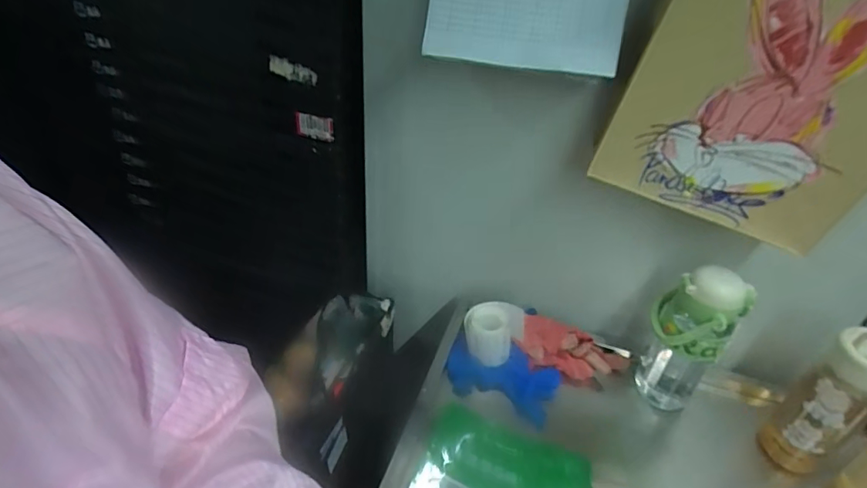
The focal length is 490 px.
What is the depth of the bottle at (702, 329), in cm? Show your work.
Endpoints: (731, 270), (644, 398)
Actual span ≈ 21.1 cm
Apparent span = √((731 - 644)² + (398 - 270)²) = 155 px
Depth = focal length × actual span / apparent span = 490 × 21.1 / 155 = 66.7 cm
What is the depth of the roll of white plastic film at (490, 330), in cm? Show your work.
Endpoints: (494, 301), (494, 366)
Actual span ≈ 9.9 cm
Apparent span = 366 - 301 = 65 px
Depth = focal length × actual span / apparent span = 490 × 9.9 / 65 = 74.6 cm
